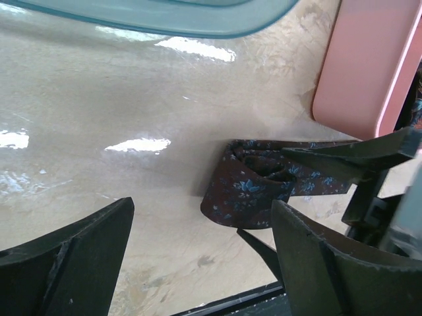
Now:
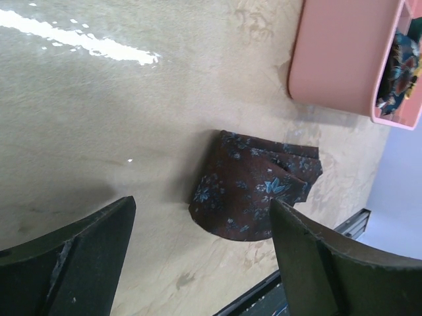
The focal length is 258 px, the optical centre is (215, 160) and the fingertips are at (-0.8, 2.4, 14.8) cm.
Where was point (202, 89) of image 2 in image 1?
[222, 118]
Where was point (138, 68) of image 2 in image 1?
[171, 108]
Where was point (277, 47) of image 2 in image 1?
[299, 78]
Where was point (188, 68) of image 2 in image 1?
[210, 104]
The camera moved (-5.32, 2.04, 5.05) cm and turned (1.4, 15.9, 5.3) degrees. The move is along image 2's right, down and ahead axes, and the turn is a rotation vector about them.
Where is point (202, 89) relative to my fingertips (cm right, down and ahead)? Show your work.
In image 1: (222, 118)
Lens distortion: small
Corrected for the turn = (222, 118) rotated by (-1.4, -15.9, -5.3) degrees = (145, 126)
Parallax in x = 145 - 202 = -57 px
Pixels from centre = 145 - 215 = -70 px
Depth = (focal length · move right - pixels from centre · move ahead) / parallax = (258 · (-5.32) - (-70) · 5.05) / (-57) = (-1372.56 - (-353.5)) / (-57) = -1019.06 / (-57) = 17.9 cm
Right of the camera = (x - centre x) · depth / focal length = (202 - 215) · 17.9 / 258 = -0.9 cm
Down from the camera = (y - centre y) · depth / focal length = (89 - 160) · 17.9 / 258 = -4.9 cm
From the fingertips = (right, down, depth) - fingertips = (-0.9, -4.9, 17.9) - (-0.8, 2.4, 14.8) = (-0.1, -7.3, 3.1) cm
Would the fingertips close on that exact spot? no
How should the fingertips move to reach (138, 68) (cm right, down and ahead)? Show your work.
In image 1: (171, 108)
Lens distortion: small
Corrected for the turn = (171, 108) rotated by (-1.4, -15.9, -5.3) degrees = (87, 118)
Parallax in x = 87 - 138 = -51 px
Pixels from centre = 87 - 215 = -128 px
Depth = (focal length · move right - pixels from centre · move ahead) / parallax = (258 · (-5.32) - (-128) · 5.05) / (-51) = (-1372.56 - (-646.4)) / (-51) = -726.16 / (-51) = 14.2 cm
Right of the camera = (x - centre x) · depth / focal length = (138 - 215) · 14.2 / 258 = -4.2 cm
Down from the camera = (y - centre y) · depth / focal length = (68 - 160) · 14.2 / 258 = -5.1 cm
From the fingertips = (right, down, depth) - fingertips = (-4.2, -5.1, 14.2) - (-0.8, 2.4, 14.8) = (-3.4, -7.5, -0.6) cm
Would the fingertips close on that exact spot? no
